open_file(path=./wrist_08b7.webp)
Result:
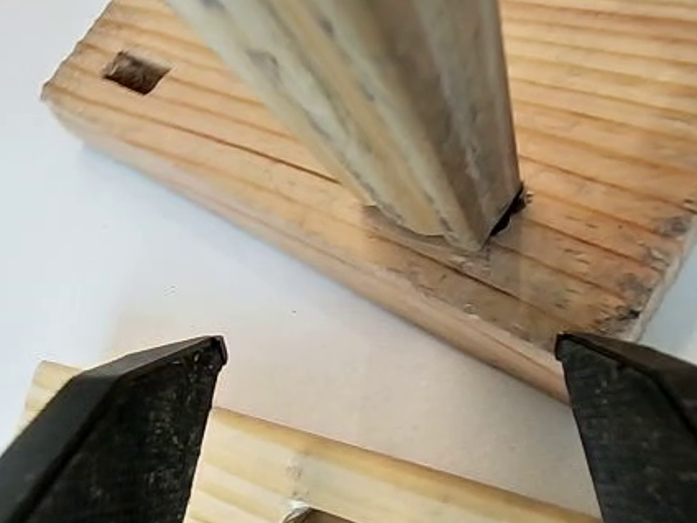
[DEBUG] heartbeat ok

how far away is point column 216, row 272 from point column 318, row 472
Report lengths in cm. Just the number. 7.8
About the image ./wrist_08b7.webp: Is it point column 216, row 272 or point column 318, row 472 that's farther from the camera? point column 216, row 272
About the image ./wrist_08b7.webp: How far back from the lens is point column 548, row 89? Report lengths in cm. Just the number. 12.3
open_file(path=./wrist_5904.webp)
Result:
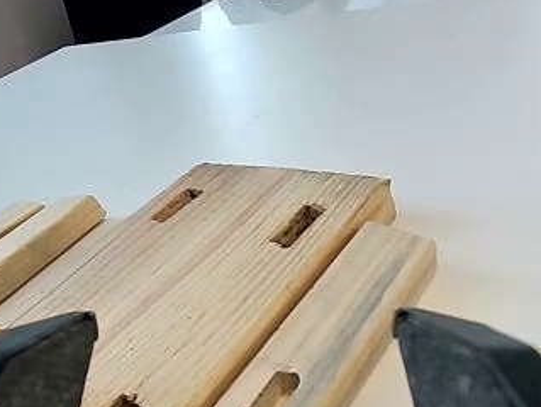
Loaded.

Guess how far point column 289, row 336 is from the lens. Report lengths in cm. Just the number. 18.7
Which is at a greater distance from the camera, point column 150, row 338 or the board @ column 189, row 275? board @ column 189, row 275
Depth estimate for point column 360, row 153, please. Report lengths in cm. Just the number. 35.5
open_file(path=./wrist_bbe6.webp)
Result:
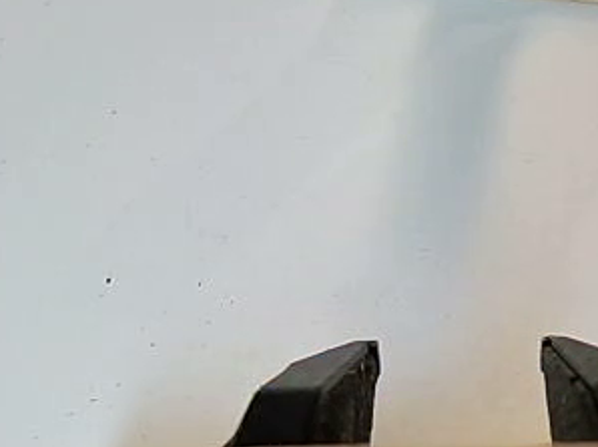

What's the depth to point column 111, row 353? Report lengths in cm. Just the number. 21.2
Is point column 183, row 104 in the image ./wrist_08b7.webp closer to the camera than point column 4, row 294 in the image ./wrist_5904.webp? Yes.
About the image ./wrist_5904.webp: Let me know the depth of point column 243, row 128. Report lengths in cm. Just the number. 44.8
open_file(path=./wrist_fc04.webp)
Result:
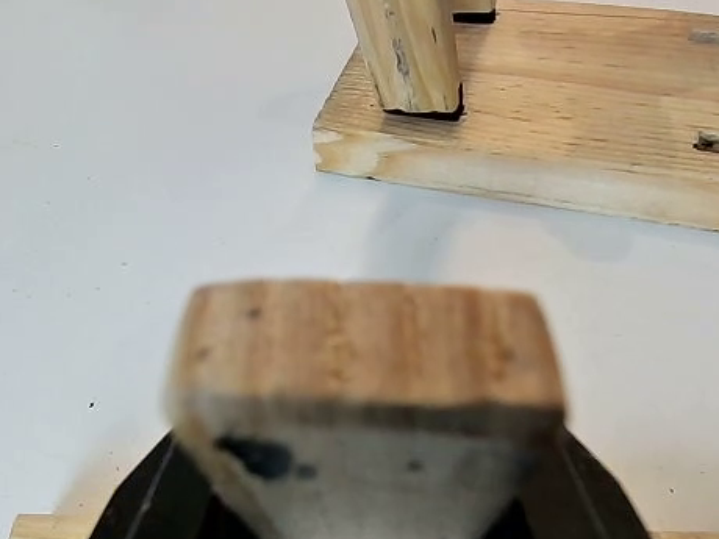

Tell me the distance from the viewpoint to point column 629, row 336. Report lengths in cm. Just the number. 16.3
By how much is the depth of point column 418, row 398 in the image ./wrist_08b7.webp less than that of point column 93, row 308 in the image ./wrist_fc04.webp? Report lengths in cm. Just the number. 6.0
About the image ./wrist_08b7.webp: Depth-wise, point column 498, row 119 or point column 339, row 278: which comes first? point column 498, row 119
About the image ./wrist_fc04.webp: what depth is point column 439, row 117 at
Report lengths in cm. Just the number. 21.1
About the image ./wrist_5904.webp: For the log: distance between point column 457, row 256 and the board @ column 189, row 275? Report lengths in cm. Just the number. 12.5
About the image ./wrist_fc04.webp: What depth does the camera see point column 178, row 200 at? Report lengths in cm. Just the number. 21.6
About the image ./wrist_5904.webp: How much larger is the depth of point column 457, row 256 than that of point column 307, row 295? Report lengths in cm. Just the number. 3.6
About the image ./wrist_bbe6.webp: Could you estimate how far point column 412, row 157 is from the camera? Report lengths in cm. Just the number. 21.1
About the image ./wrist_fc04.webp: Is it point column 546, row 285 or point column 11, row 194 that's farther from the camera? point column 11, row 194
